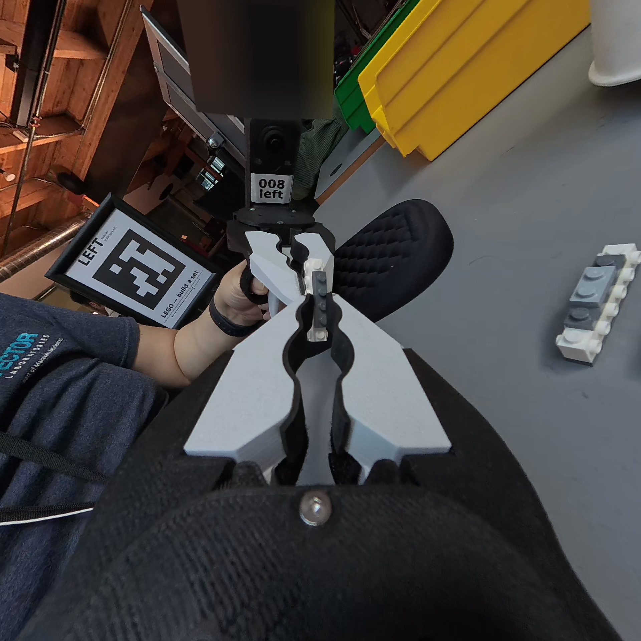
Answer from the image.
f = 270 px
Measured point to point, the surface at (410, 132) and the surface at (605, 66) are 15 centimetres apart.
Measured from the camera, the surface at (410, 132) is 27 centimetres away.
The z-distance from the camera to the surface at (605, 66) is 15 centimetres.
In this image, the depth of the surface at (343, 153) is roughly 65 centimetres.
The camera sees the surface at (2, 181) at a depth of 396 centimetres.
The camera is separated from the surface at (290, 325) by 11 centimetres.
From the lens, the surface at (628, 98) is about 16 centimetres away.
